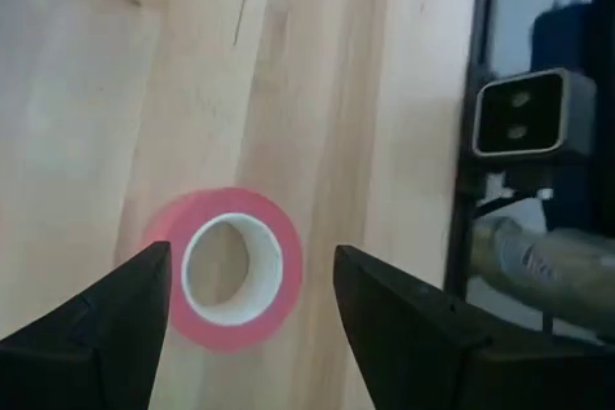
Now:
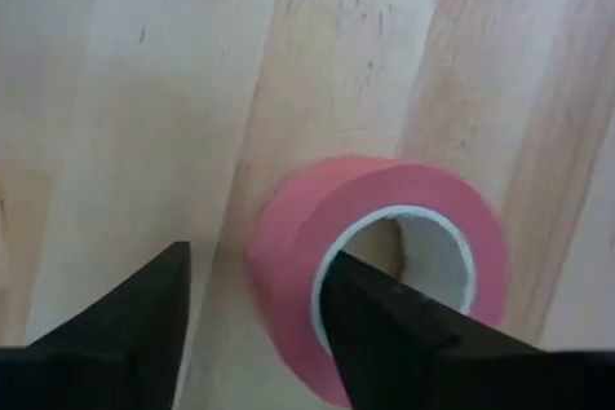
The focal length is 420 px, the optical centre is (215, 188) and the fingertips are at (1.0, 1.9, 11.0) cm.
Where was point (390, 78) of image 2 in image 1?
[220, 141]
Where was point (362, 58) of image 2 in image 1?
[204, 131]
